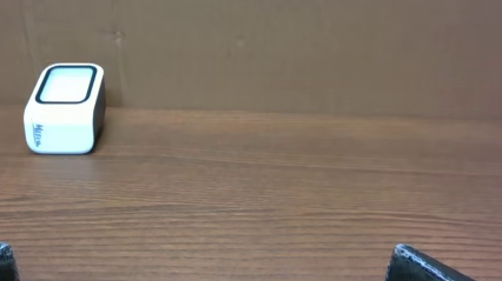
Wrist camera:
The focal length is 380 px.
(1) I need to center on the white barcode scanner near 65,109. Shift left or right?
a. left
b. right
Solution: a
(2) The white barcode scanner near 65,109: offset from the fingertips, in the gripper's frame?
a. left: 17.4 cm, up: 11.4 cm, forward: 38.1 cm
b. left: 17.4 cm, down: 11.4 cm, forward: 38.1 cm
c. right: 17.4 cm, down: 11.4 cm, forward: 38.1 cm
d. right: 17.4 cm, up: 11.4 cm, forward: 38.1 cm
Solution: b
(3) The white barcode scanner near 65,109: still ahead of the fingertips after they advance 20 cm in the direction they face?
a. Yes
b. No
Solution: a
